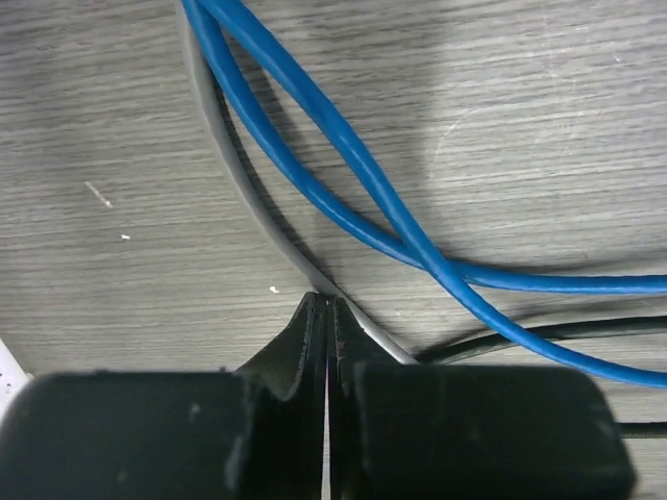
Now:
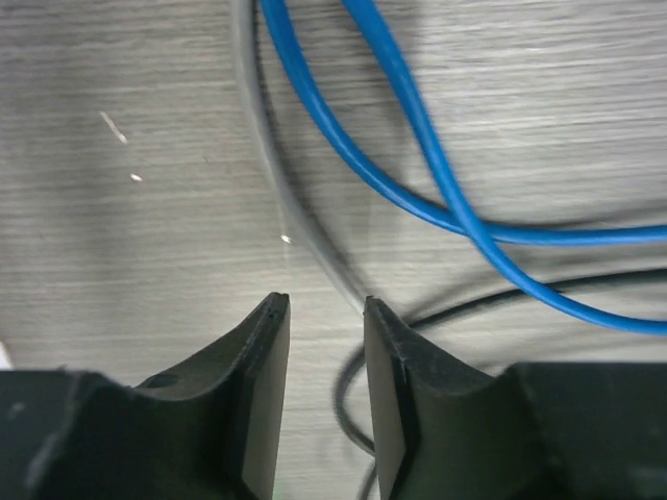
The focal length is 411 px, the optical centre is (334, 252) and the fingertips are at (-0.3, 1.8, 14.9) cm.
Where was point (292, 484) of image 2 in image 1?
out of view
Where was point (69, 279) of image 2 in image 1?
[80, 323]
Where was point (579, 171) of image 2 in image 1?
[574, 221]
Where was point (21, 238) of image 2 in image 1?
[34, 288]
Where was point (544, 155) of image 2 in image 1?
[532, 207]
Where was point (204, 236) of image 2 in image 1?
[196, 287]
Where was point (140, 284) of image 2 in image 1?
[143, 328]
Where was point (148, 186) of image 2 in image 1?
[138, 244]
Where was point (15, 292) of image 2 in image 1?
[36, 333]
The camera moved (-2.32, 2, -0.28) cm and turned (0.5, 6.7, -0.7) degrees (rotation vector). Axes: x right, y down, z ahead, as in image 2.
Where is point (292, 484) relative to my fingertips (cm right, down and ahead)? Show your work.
Match in image 1: out of view, so can't triangulate
Estimated depth ≈ 30.8 cm
Right of the camera ≈ -3.2 cm
Down from the camera ≈ 17.7 cm
From the fingertips = (right, down, depth) − fingertips = (-3.2, 17.7, 30.8) − (-0.3, 1.8, 14.9) = (-2.9, 15.9, 15.9) cm
Would the fingertips close on that exact spot? no
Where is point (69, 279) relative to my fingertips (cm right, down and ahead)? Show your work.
Match in image 1: (80, 323)
Lens distortion: small
With the camera's turn undone = (80, 323) rotated by (-0.5, -6.7, 0.7) degrees = (7, 329)
Shift in x = 7 − 69 = -62 px
Pixels from centre = 7 − 334 = -327 px
Depth = (focal length × move right − pixels from centre × move ahead) / shift = (411 × (-2.32) − (-327) × (-0.28)) / (-62) = (-953.52 − 91.56) / (-62) = -1045.08 / (-62) = 16.9 cm
Right of the camera ≈ -11.1 cm
Down from the camera ≈ 1.1 cm
From the fingertips = (right, down, depth) − fingertips = (-11.1, 1.1, 16.9) − (-0.3, 1.8, 14.9) = (-10.8, -0.7, 2.0) cm
Would the fingertips close on that exact spot? no
